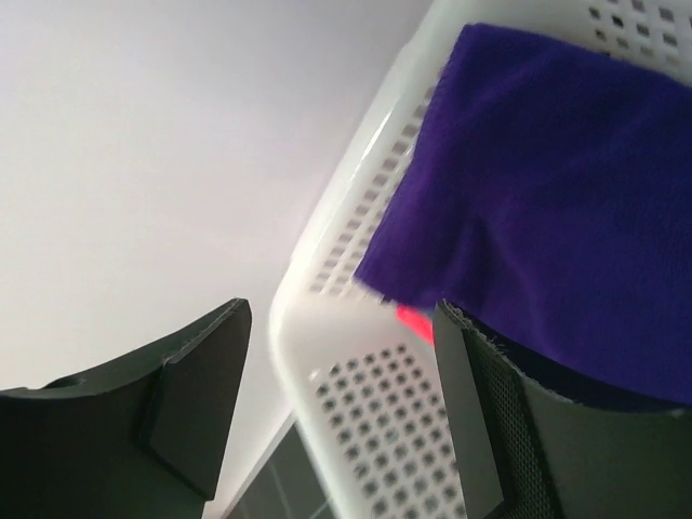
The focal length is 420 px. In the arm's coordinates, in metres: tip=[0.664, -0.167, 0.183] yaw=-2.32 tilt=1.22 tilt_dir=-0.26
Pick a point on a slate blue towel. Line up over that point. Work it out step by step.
Slate blue towel: at (539, 213)
Where the gripper would land: (503, 308)
Offset right in the image ≈ 0.023 m
Offset up in the image ≈ 0.044 m
Image right, in the arm's axes = (cos(yaw), sin(yaw)) = (cos(-2.32), sin(-2.32)) = (-0.681, -0.732)
Image up, in the arm's axes = (-sin(yaw), cos(yaw)) = (0.732, -0.681)
Move = offset right × image right + offset up × image up = 0.023 × (-0.681, -0.732) + 0.044 × (0.732, -0.681) = (0.017, -0.047) m
New position = tip + move = (0.664, -0.167) + (0.017, -0.047) = (0.681, -0.214) m
Length of the move = √(0.017² + (-0.047)²) = 0.050 m
Lined up before the move (within 0.02 m)? 0.050 ≥ 0.02, so no
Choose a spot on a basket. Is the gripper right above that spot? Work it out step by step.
Basket: at (359, 377)
Where the gripper would land: (503, 308)
Offset right in the image ≈ -0.087 m
Offset up in the image ≈ -0.044 m
Image right, in the arm's axes = (cos(yaw), sin(yaw)) = (cos(-2.32), sin(-2.32)) = (-0.681, -0.732)
Image up, in the arm's axes = (-sin(yaw), cos(yaw)) = (0.732, -0.681)
Move = offset right × image right + offset up × image up = -0.087 × (-0.681, -0.732) + (-0.044) × (0.732, -0.681) = (0.027, 0.094) m
New position = tip + move = (0.664, -0.167) + (0.027, 0.094) = (0.691, -0.073) m
Length of the move = √(0.027² + 0.094²) = 0.098 m
Lined up (within 0.02 m)? 0.098 ≥ 0.02, so no
